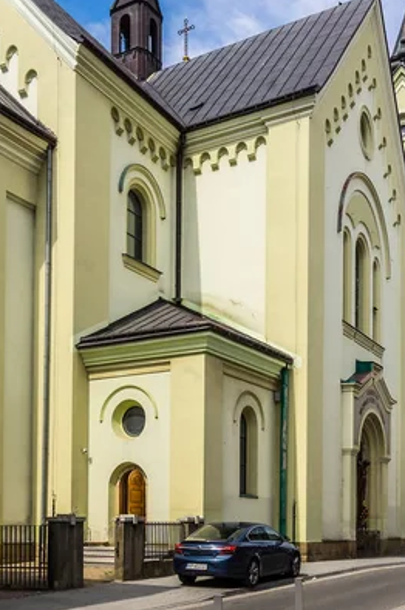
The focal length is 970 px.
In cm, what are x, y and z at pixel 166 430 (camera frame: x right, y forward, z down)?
(-78, 2102, 268)

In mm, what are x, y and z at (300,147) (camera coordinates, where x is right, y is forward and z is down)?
(2556, 25118, -4101)

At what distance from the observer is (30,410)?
2132cm

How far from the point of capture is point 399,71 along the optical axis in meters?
45.8

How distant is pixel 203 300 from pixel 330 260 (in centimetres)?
367

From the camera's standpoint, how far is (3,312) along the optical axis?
67.4 feet

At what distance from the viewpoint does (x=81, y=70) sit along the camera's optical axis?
73.4 ft

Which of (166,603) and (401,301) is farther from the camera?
(401,301)

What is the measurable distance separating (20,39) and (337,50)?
9.34 meters

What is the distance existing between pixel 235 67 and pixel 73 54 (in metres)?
9.14

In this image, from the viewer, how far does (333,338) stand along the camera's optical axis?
87.3 feet

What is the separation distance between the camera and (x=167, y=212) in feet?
87.3

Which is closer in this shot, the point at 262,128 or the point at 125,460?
the point at 125,460

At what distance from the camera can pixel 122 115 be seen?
24199mm

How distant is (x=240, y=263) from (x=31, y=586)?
39.6 ft

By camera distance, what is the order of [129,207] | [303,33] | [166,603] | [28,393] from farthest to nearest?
[303,33]
[129,207]
[28,393]
[166,603]

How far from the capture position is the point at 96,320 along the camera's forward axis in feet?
73.4

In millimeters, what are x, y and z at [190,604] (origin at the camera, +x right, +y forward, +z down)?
(-176, 15029, 4549)

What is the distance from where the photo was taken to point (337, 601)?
15.8 meters

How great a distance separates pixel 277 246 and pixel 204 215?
276 cm

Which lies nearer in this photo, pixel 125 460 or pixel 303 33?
pixel 125 460

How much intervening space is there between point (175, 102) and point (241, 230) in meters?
6.10

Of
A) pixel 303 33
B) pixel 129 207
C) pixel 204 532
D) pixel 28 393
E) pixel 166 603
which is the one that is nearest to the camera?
pixel 166 603
